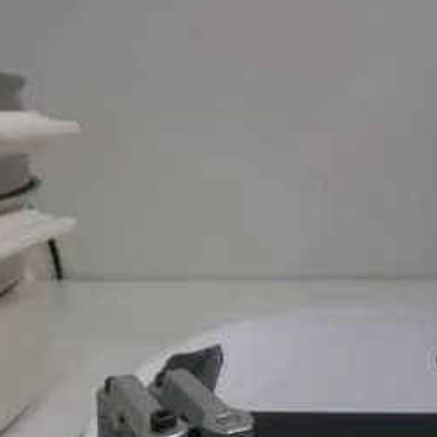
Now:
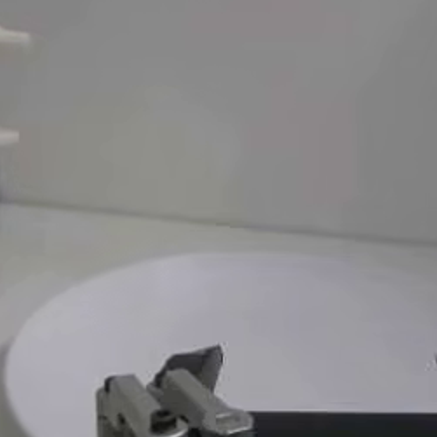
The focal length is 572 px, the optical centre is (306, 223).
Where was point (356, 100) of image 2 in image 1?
[406, 139]
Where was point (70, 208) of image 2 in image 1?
[134, 279]
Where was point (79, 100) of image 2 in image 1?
[133, 173]
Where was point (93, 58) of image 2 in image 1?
[142, 131]
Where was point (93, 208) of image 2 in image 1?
[155, 277]
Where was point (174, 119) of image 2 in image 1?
[226, 180]
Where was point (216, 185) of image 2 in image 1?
[274, 241]
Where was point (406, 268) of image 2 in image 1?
out of view
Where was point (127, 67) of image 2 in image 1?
[176, 135]
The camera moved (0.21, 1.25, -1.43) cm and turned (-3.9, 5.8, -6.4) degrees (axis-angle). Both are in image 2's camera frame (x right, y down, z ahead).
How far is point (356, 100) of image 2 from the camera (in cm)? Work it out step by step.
Same point in image 1: (406, 139)
Lens distortion: small
Without the rotation = (406, 139) rotated by (3.9, -5.8, 6.4) degrees = (359, 109)
Disparity in y = 109 - 100 = 9 px, too small to triangulate
Estimated depth ≈ 62.4 cm
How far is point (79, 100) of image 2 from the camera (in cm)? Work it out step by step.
Same point in image 1: (133, 173)
Lens distortion: small
Without the rotation = (133, 173) rotated by (3.9, -5.8, 6.4) degrees = (75, 108)
Disparity in y = 108 - 100 = 8 px, too small to triangulate
Estimated depth ≈ 62.3 cm
